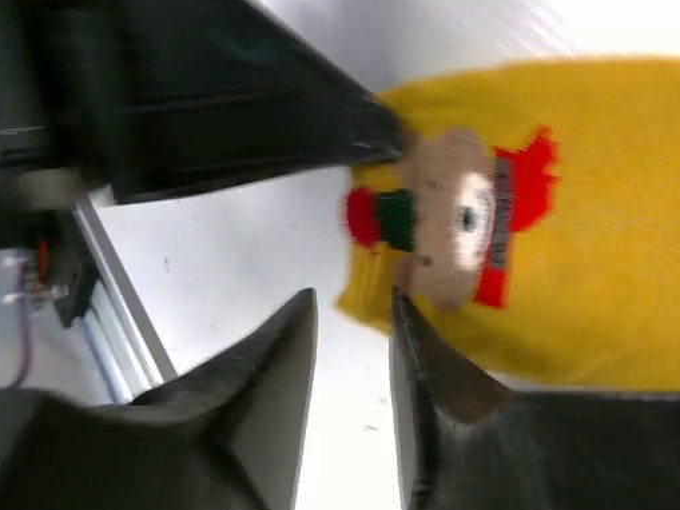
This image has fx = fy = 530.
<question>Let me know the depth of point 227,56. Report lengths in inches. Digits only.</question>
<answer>5.5</answer>
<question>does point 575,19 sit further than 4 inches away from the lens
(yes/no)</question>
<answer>yes</answer>
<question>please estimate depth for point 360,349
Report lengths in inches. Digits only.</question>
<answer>8.0</answer>
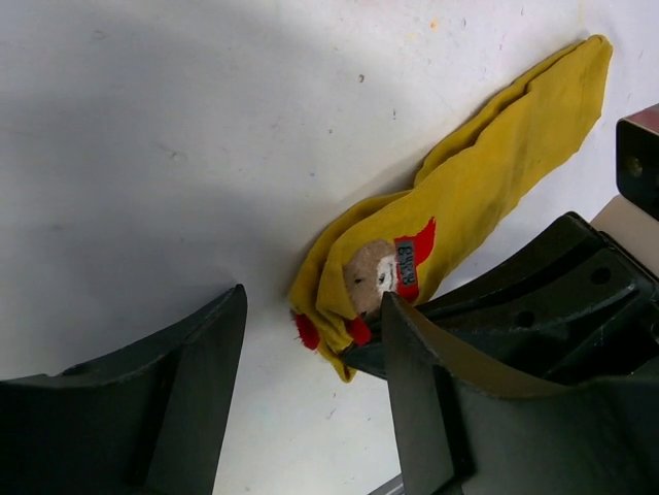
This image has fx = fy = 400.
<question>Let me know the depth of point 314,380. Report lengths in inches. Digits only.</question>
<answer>8.2</answer>
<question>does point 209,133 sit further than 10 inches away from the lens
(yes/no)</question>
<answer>no</answer>
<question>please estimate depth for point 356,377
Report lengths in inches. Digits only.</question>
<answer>9.3</answer>
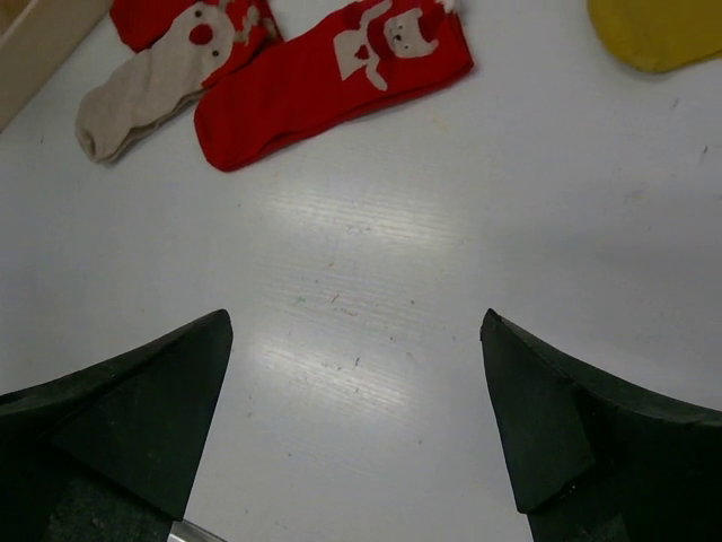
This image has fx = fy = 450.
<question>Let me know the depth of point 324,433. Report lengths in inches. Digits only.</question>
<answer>13.8</answer>
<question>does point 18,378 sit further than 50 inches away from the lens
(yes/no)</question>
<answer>no</answer>
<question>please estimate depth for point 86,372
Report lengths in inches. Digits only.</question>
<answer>3.7</answer>
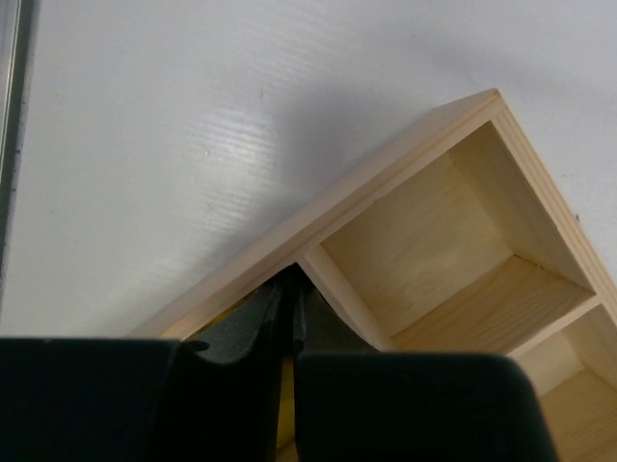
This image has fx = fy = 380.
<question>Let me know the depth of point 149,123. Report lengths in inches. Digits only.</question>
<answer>6.3</answer>
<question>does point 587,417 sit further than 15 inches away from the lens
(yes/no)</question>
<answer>no</answer>
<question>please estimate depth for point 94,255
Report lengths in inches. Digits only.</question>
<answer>6.8</answer>
